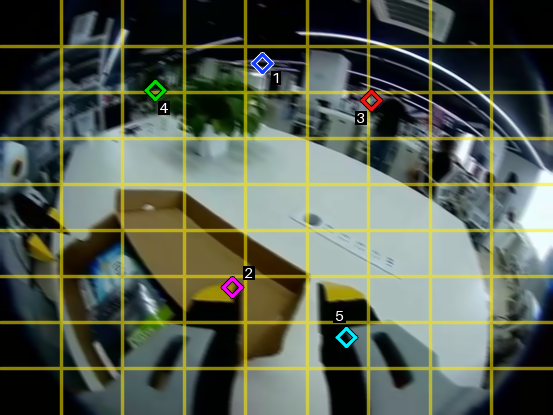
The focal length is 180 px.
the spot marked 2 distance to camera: 4 inches.
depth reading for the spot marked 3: 189 inches.
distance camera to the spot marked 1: 195 inches.
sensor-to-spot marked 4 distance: 162 inches.
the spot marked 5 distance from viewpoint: 2 inches.
